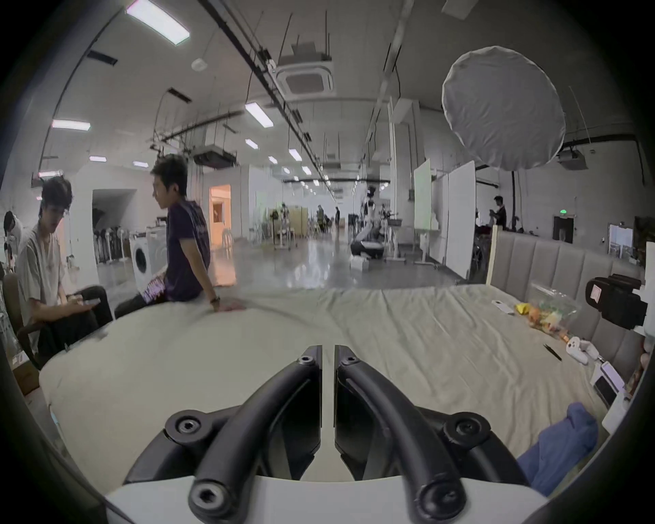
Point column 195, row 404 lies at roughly twenty-eight centimetres from the camera.
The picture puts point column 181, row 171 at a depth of seventy-three centimetres.
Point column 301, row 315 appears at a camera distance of seventy-four centimetres.
